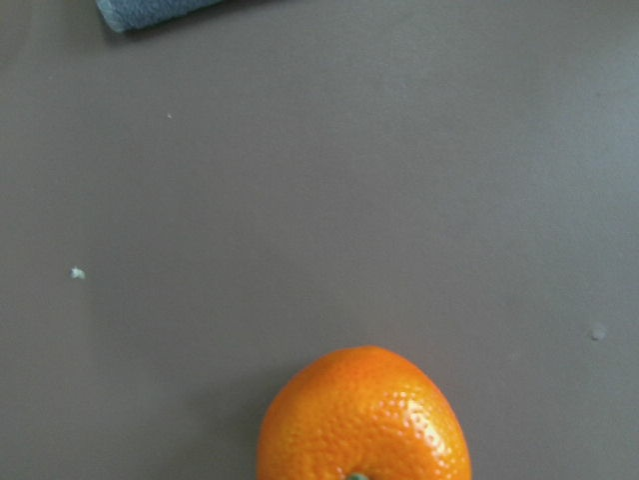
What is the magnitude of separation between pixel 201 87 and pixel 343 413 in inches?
6.10

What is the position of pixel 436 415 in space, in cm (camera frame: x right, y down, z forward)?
(3.7, 5.6, 14.5)

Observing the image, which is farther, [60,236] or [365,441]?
[60,236]

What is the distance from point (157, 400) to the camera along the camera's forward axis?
19.6 cm

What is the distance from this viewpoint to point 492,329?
0.633 ft

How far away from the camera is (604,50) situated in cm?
20.5

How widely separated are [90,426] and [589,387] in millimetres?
209

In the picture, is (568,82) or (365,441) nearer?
(365,441)

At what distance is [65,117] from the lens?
21.4 cm

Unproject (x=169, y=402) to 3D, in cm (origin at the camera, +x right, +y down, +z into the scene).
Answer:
(-6.4, 7.0, 19.6)

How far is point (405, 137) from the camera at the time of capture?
204 millimetres

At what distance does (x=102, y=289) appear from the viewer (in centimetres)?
20.3

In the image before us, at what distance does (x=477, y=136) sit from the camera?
0.203 m

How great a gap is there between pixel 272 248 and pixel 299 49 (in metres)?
0.092

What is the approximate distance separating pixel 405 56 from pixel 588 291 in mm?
129

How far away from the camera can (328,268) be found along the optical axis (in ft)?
0.655

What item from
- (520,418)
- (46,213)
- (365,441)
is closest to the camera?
(365,441)

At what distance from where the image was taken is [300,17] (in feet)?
0.702

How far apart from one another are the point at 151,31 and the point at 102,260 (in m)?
0.109

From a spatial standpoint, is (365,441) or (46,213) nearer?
(365,441)

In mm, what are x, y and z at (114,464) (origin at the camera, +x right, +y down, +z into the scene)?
(-87, 95, 194)

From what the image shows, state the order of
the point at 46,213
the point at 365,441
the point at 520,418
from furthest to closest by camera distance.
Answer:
the point at 46,213, the point at 520,418, the point at 365,441

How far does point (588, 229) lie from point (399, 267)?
81 millimetres
